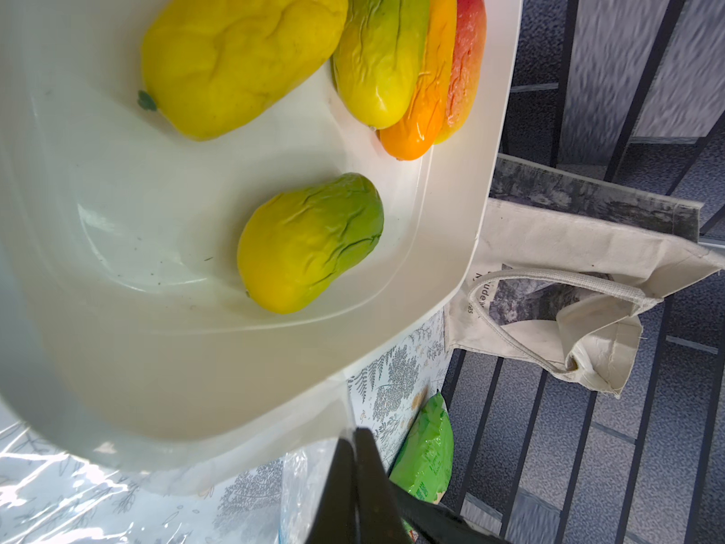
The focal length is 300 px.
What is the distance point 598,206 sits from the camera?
0.457m

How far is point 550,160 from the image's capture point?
1.982 feet

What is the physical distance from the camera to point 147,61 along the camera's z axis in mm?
99

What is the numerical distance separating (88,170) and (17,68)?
3.2cm

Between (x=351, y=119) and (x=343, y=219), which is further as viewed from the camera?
(x=351, y=119)

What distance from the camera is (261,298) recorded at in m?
0.149

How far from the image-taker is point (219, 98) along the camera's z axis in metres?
0.107

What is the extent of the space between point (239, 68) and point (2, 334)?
9.9 cm

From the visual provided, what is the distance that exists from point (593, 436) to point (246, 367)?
2.531ft

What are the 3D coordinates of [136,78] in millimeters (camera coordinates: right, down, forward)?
(-92, -73, 119)

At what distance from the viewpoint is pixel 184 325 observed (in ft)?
0.469

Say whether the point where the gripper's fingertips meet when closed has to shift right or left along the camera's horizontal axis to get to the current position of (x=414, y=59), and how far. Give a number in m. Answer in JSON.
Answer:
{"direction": "right", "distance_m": 0.036}

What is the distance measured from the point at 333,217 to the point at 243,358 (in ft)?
0.270

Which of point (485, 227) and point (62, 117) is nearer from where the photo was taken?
point (62, 117)

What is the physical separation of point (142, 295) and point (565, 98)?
58.5cm

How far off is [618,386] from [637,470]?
23.9 centimetres

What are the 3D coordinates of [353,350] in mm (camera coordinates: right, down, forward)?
(-6, 42, 175)

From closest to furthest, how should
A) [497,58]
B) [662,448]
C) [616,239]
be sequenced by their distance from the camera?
[497,58] < [616,239] < [662,448]

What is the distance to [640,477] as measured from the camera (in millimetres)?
593

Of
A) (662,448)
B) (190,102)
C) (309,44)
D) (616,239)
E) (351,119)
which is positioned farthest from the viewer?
(662,448)

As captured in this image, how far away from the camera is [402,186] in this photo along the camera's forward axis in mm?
321

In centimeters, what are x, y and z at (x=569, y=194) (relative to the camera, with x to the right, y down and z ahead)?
(31.0, -11.0, 47.3)

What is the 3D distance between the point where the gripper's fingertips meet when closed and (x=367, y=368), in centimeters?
27.8

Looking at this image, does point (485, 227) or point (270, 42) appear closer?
point (270, 42)

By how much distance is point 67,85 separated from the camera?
0.104m

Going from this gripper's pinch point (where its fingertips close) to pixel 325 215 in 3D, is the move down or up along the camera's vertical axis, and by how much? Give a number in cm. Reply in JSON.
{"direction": "up", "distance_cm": 7.9}

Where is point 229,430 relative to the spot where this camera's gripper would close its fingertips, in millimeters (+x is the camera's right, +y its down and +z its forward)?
(-40, -1, 3)
